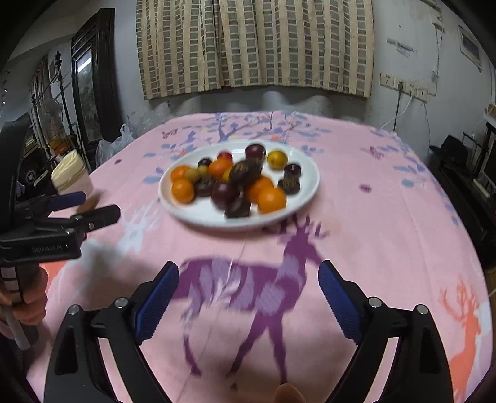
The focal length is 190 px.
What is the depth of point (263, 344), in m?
0.141
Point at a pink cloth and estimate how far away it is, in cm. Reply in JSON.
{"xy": [391, 231], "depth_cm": 21.4}
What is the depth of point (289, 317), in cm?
15.8
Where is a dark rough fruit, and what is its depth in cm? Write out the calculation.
Position in the image: (224, 193)
Opposite edges: (214, 203), (232, 184)
Apparent span = sqrt((232 - 214)**2 + (203 - 184)**2) = 26 px
Real span ~ 3.5 cm
Depth = focal length * real span / apparent span = 190 * 3.5 / 26 = 25.6 cm
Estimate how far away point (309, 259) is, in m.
0.205
